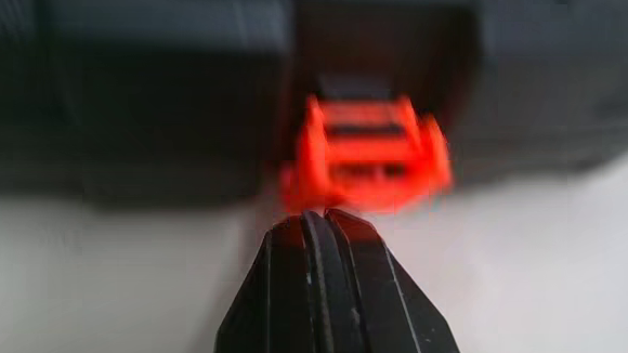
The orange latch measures 0.03 meters across.
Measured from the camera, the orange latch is 0.08 meters away.
